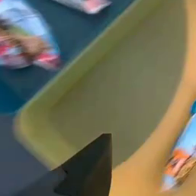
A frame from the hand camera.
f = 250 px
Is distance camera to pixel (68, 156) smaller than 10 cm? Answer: No.
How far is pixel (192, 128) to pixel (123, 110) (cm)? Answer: 8.0
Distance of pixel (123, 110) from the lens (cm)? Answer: 28.4
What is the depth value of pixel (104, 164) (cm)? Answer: 8.3
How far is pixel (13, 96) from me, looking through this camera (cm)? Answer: 27.0
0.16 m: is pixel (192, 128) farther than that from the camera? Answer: Yes.
